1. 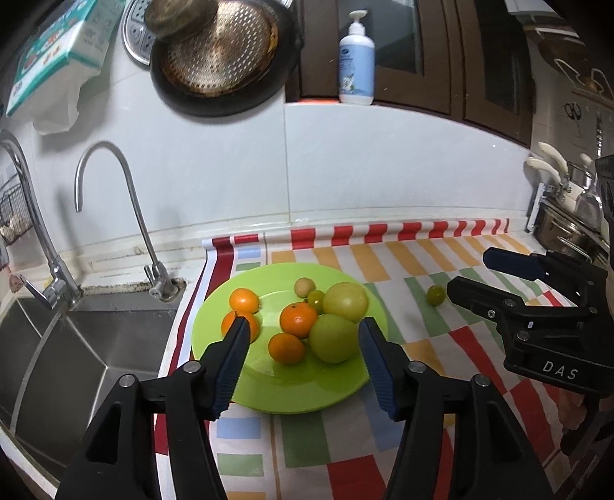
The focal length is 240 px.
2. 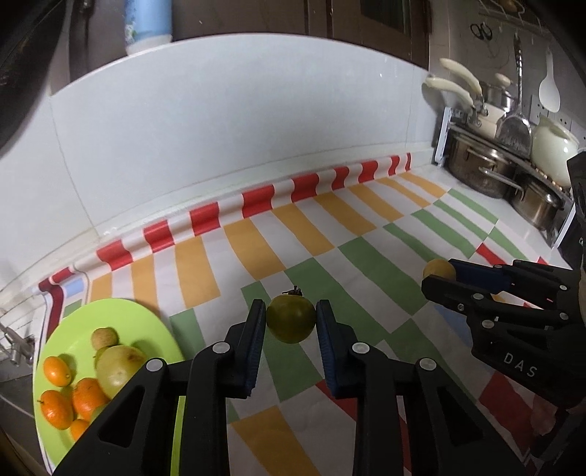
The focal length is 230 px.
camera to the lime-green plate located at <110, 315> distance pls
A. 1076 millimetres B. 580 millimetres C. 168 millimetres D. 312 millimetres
C.
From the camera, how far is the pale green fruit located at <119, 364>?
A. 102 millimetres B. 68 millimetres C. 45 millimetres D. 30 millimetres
A.
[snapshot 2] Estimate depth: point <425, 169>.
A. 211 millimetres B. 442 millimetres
B.
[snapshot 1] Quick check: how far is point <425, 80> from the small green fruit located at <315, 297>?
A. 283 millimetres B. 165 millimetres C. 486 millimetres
C.
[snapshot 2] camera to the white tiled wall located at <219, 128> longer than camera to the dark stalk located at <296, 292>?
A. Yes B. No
A.
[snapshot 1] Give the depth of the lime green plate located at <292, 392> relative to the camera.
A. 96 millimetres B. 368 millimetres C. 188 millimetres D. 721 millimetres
C.
